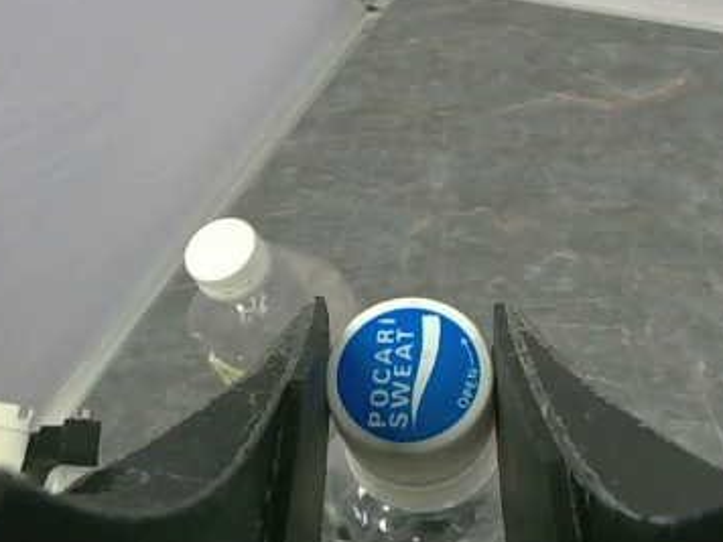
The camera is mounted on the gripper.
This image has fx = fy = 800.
**When you look at this photo, can you tell me which of the two, the surface at <275, 1> or the surface at <539, 118>, is positioned farther away from the camera that took it?
A) the surface at <539, 118>
B) the surface at <275, 1>**
B)

**Tell me the distance from the camera to the surface at <116, 419>.
A) 296.8 centimetres
B) 66.8 centimetres
C) 140.8 centimetres**
B)

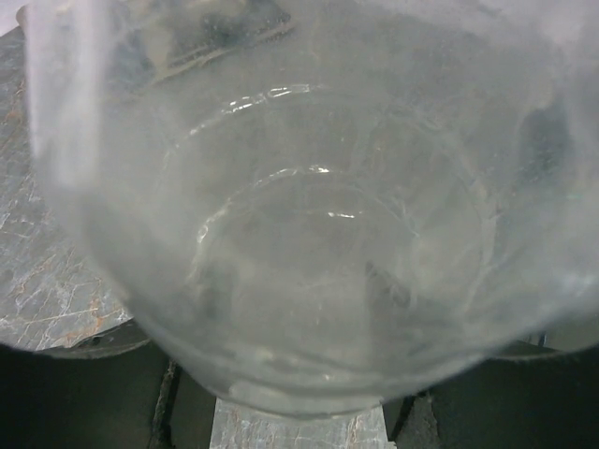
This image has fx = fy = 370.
**When you look at this photo, can you tell me which of the two, the surface at <483, 434> or the surface at <36, 285>, is positioned farther away from the camera that took it?
A) the surface at <483, 434>
B) the surface at <36, 285>**
B)

**Tell me the distance from the camera to the surface at <109, 296>.
A) 33.4 centimetres
B) 71.5 centimetres**
A)

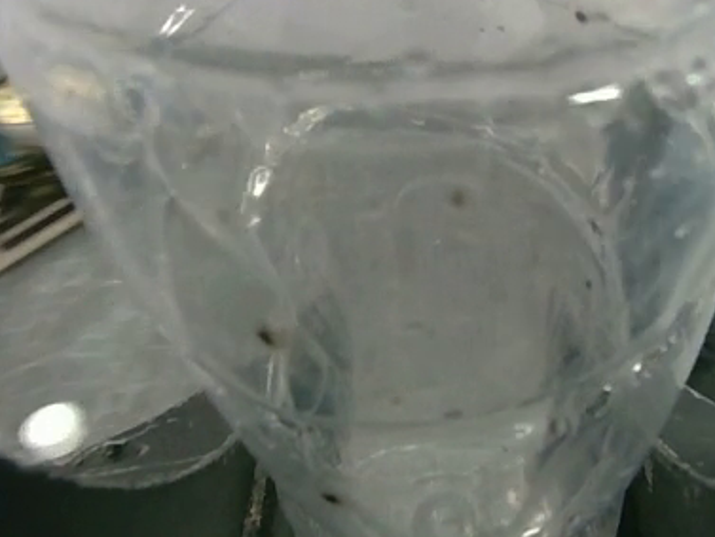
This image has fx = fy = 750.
**When you look at this photo, can you tell me which of the two, the surface at <704, 448> or the surface at <50, 536>, is positioned farther away from the camera that took it?
A) the surface at <50, 536>
B) the surface at <704, 448>**
B)

**Tell me the distance from the camera to the surface at <141, 482>.
A) 11.4 centimetres
B) 6.8 centimetres**
B)

